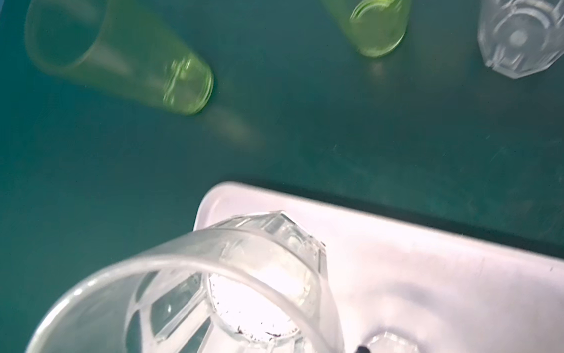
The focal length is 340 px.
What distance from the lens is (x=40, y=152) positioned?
18.91 inches

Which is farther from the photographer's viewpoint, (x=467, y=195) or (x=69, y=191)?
(x=69, y=191)

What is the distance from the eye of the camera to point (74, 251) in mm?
433

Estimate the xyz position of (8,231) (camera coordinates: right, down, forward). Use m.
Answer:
(-0.343, 0.067, 0.482)

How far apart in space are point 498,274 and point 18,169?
57.4 centimetres

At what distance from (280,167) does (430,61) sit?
17.0 cm

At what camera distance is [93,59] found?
0.271 metres

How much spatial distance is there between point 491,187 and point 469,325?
0.108m

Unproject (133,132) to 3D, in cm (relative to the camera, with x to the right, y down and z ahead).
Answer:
(-16.9, -4.8, 42.4)

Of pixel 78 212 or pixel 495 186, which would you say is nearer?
pixel 495 186

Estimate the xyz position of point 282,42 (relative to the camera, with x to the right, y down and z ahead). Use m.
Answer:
(0.004, -0.131, 0.361)

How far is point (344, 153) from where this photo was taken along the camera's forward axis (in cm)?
31.7

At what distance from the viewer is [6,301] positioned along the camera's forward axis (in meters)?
0.465

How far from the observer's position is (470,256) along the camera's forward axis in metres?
0.258

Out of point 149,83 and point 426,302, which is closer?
point 426,302

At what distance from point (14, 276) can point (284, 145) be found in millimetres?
382

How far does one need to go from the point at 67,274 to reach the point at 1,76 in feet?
0.961

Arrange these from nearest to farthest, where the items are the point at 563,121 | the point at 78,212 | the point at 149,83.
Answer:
1. the point at 563,121
2. the point at 149,83
3. the point at 78,212

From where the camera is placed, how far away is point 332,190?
316 mm

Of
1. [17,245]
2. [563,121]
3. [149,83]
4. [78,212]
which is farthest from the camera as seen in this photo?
[17,245]

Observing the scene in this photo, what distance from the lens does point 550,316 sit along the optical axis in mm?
230

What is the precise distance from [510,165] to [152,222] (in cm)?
36.2

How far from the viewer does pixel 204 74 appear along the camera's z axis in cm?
36.6
